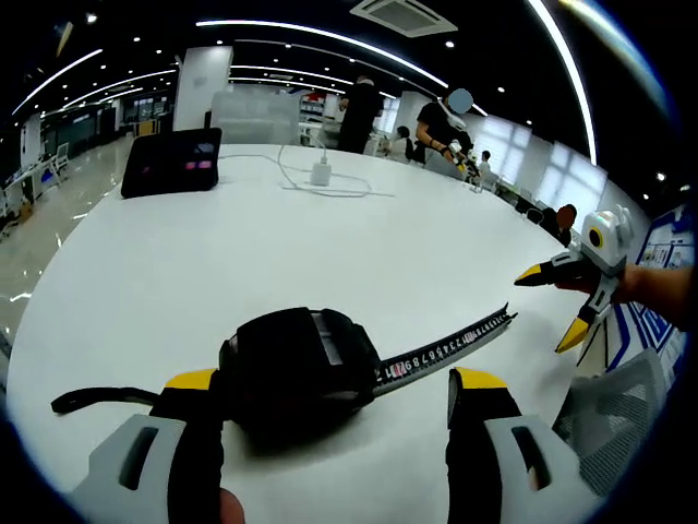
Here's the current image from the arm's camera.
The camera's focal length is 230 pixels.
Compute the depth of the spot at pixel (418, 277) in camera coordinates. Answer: 307 millimeters.
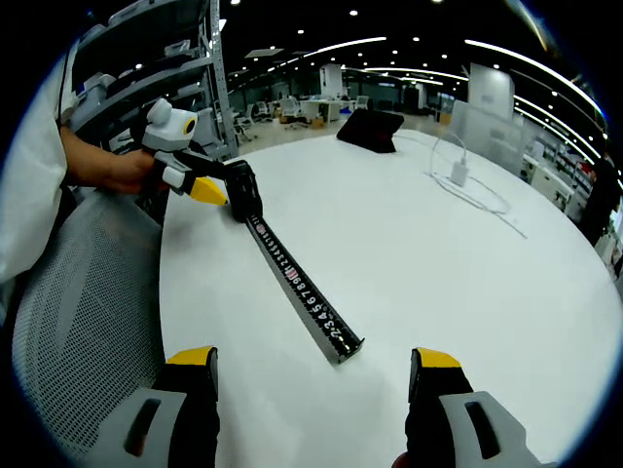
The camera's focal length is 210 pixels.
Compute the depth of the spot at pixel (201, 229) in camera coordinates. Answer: 301 millimeters.
